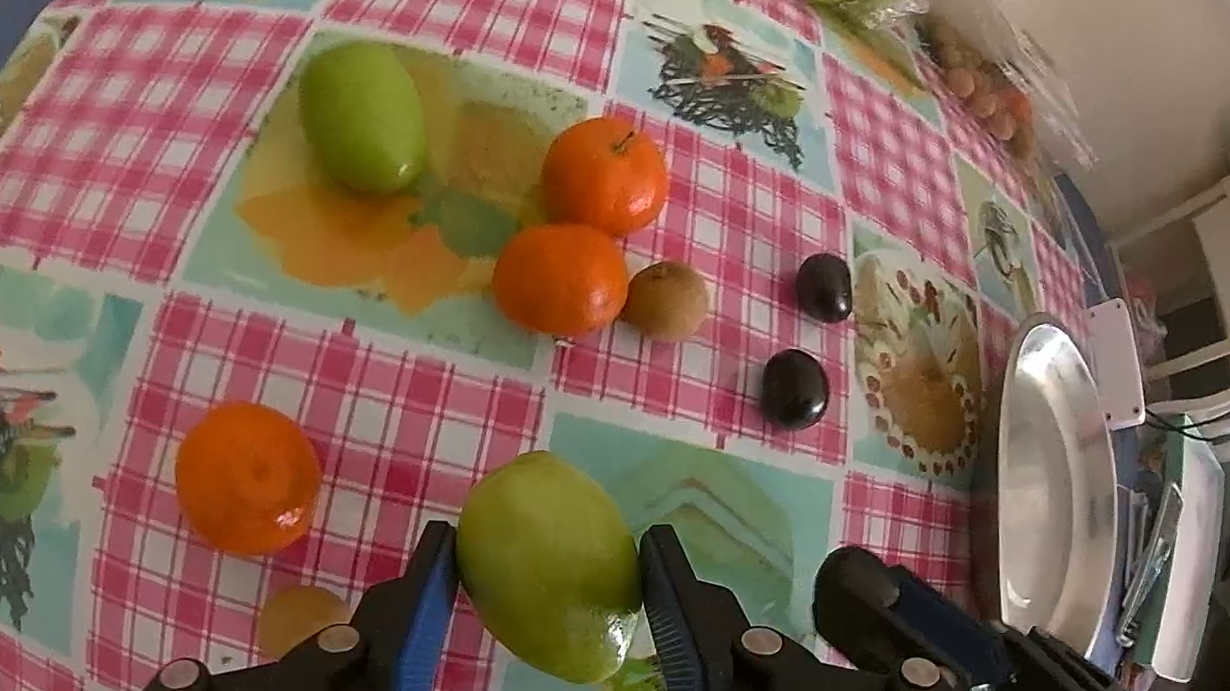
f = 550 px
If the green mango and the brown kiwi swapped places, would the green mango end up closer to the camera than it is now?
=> No.
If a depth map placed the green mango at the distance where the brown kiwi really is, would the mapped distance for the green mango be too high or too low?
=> Too high.
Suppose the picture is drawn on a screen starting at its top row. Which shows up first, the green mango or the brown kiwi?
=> The brown kiwi.
